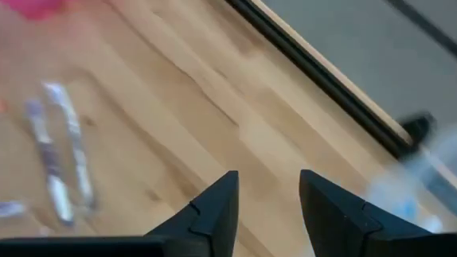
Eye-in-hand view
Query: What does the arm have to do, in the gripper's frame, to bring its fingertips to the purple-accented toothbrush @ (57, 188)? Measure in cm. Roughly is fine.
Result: You'd move 27 centimetres left, 13 centimetres down and 20 centimetres forward.
